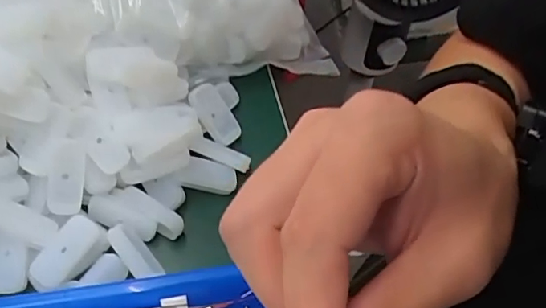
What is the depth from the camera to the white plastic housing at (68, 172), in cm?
29.9
